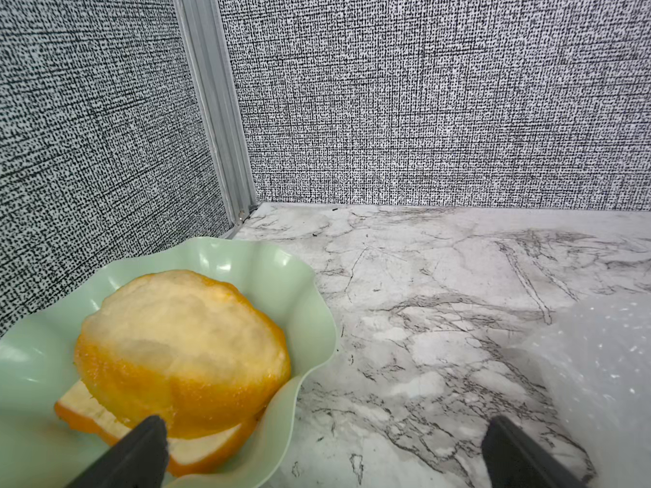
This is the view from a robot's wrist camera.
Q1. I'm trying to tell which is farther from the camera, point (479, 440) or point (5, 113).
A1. Point (5, 113)

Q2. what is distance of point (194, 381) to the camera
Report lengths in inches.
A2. About 6.8 inches

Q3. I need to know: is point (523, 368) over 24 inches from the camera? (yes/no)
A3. No

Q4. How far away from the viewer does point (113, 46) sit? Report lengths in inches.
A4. About 13.0 inches

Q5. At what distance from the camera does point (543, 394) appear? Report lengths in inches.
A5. About 8.8 inches

